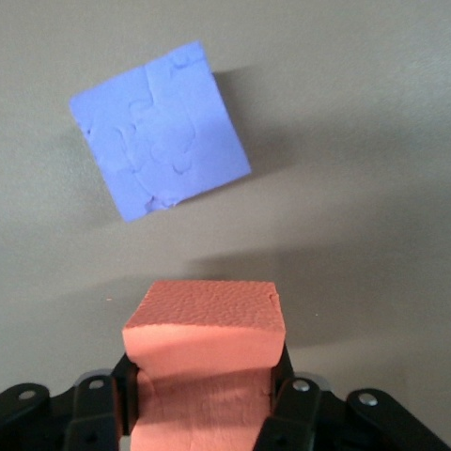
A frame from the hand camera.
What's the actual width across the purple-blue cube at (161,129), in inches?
around 2.3 in
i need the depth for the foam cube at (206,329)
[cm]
around 12.8 cm
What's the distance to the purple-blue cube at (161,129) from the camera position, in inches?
around 6.0 in
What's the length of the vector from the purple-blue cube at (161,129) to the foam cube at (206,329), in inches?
around 3.3 in
